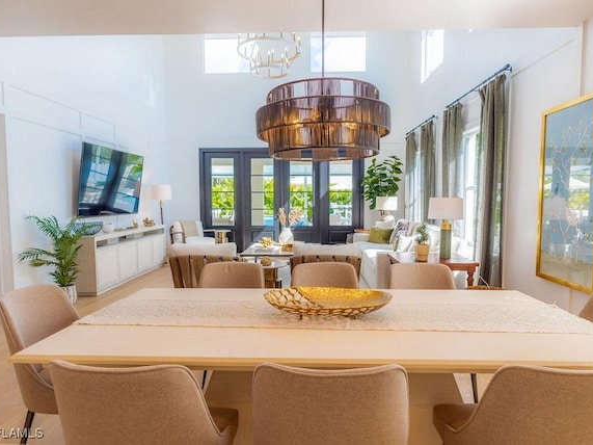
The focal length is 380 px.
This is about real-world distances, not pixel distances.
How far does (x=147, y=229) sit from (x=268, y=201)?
8.95 feet

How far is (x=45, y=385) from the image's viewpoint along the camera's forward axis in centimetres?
165

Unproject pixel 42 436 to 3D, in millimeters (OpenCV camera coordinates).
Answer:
(-1390, 1167, 2082)

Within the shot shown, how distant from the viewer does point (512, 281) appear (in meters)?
3.79

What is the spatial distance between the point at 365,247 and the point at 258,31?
396 cm

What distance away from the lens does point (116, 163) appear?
19.4 ft

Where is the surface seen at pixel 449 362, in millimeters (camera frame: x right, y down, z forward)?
(527, 482, 1288)

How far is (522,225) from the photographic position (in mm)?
3574

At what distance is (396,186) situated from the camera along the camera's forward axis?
24.6ft

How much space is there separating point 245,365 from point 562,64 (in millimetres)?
3402

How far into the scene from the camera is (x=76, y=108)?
520 cm

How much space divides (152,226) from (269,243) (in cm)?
255

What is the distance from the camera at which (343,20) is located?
290 cm

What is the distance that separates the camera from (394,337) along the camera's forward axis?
1.53 meters

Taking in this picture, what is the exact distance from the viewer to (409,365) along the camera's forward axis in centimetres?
129

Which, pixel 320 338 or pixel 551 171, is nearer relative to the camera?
pixel 320 338

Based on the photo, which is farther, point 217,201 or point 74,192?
point 217,201

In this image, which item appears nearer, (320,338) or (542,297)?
(320,338)

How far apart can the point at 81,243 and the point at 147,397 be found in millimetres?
4505

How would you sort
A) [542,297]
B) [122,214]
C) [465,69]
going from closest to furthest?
[542,297] → [465,69] → [122,214]

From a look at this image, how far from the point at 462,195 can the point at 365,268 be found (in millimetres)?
1739

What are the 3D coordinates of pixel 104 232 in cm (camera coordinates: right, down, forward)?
(-283, 15, 560)

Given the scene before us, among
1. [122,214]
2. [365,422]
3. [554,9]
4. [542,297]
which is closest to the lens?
[365,422]
